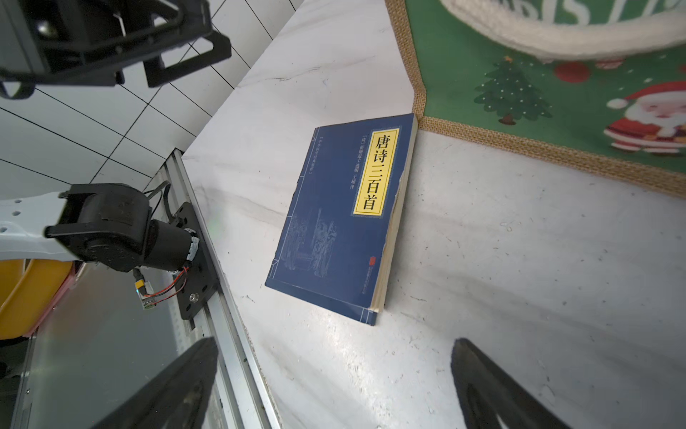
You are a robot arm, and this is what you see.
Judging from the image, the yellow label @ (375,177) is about 8.9 cm long.
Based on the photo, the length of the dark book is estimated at 19.4 cm.
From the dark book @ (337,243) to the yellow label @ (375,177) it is 7.2 cm.
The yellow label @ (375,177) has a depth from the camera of 24.0 cm.
